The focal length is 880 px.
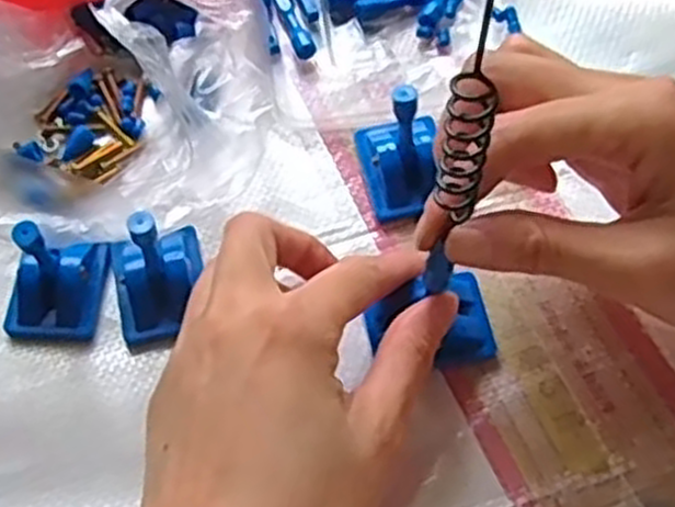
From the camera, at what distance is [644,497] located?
0.971 ft

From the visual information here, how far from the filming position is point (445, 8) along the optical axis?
39.5 centimetres

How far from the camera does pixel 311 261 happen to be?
32.6 cm

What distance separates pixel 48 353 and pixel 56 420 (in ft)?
0.086

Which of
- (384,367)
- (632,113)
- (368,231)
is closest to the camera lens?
(632,113)

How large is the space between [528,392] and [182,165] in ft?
0.534

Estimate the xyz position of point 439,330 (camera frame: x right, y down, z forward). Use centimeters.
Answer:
(3.4, 2.6, 29.7)

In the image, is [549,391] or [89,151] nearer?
[549,391]

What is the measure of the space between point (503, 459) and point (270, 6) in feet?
0.732

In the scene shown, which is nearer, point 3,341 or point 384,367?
point 384,367

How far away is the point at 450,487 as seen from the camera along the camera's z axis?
30.0cm

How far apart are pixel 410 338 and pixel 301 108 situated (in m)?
0.133

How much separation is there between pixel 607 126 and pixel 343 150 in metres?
0.134

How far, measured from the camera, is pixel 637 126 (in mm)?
256

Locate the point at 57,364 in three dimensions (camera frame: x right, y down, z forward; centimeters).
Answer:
(-10.4, 4.1, 32.1)

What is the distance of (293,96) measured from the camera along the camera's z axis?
381mm

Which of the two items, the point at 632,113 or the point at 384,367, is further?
the point at 384,367

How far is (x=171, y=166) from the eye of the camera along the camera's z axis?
1.181 feet

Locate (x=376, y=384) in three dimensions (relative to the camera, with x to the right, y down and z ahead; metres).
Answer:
(0.012, 0.041, 0.277)

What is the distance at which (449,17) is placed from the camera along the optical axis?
0.395 metres

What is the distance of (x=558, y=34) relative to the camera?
1.309ft

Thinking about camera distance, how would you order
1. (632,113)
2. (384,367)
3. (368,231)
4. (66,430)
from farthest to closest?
1. (368,231)
2. (66,430)
3. (384,367)
4. (632,113)

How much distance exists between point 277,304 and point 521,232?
0.252 feet
